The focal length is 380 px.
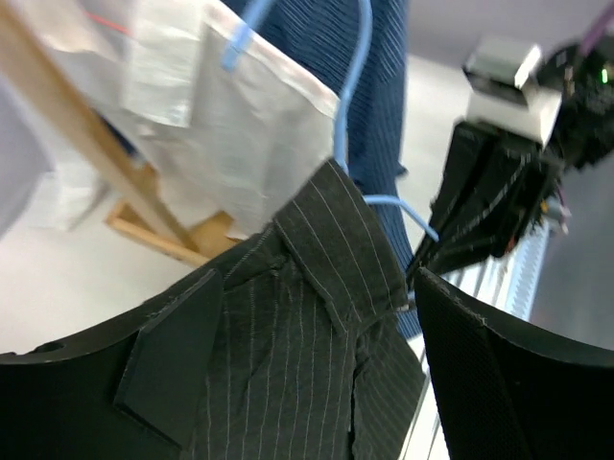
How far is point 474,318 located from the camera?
0.093m

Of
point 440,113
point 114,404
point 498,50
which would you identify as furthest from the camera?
point 440,113

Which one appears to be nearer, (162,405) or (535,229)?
(162,405)

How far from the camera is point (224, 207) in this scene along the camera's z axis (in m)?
0.502

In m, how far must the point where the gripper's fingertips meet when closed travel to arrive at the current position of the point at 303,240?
0.030

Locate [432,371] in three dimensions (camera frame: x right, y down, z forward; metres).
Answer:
(0.040, 0.047, 0.124)

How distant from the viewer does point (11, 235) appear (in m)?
0.628

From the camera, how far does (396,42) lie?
37.4 cm

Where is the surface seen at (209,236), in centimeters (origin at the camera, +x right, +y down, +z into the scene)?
(-16.8, 0.9, 61.7)

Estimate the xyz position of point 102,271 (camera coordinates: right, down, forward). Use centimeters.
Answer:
(-33.9, 6.6, 60.2)

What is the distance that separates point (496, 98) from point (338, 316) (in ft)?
0.609

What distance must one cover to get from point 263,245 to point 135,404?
9.2cm

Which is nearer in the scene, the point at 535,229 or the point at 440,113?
the point at 535,229

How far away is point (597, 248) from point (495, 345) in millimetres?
704

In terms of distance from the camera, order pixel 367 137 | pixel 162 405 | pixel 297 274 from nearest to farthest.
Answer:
1. pixel 162 405
2. pixel 297 274
3. pixel 367 137

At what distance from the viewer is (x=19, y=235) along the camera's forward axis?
0.627 meters

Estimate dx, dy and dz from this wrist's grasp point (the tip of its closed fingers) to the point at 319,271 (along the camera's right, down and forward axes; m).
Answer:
(0.003, 0.001, 0.032)

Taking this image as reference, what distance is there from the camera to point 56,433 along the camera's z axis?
61mm

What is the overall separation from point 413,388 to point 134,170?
0.448 metres

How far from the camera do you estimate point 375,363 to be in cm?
51.2

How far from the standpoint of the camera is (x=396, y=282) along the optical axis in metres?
0.199

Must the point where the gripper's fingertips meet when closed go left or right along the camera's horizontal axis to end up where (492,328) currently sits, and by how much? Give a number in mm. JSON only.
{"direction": "right", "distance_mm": 41}

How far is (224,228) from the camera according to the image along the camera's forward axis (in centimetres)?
62.2

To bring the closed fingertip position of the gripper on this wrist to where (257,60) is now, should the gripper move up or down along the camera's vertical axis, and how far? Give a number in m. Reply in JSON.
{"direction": "up", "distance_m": 0.135}

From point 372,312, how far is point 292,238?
0.067m

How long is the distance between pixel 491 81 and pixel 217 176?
29.8 centimetres

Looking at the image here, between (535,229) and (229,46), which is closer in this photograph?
(229,46)
